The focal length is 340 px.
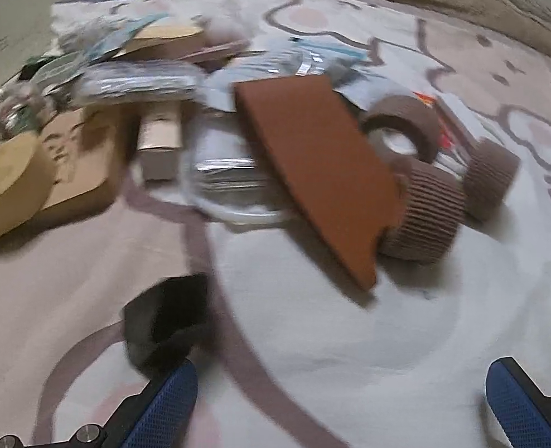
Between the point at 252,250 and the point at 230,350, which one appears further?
the point at 252,250

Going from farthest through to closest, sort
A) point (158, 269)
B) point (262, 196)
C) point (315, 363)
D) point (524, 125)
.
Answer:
1. point (524, 125)
2. point (262, 196)
3. point (158, 269)
4. point (315, 363)

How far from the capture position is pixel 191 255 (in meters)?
0.138

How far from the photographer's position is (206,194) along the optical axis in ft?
0.512

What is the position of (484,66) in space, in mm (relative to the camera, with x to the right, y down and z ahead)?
(235, -198, 325)

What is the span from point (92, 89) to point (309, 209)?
0.124 meters

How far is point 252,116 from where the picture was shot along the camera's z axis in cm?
14.0

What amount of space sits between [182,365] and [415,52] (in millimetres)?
367

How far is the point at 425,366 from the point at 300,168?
9.0 cm

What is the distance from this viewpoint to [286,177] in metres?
0.133

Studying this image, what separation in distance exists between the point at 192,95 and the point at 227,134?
0.031 meters

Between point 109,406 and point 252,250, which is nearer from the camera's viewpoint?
point 109,406

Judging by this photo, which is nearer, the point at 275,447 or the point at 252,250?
the point at 275,447

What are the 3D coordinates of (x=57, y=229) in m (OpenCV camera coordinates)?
(-0.108, -0.001, 0.145)

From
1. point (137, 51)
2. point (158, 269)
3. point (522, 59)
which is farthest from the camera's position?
point (522, 59)

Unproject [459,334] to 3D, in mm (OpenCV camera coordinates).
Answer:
(73, 44, 119)

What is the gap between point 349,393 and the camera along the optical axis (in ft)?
0.345

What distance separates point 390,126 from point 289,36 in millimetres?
220

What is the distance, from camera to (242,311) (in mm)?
123

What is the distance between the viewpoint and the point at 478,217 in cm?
15.7

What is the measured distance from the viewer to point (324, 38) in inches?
12.53

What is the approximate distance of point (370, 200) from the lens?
0.133 m

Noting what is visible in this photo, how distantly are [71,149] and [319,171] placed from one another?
0.134 metres
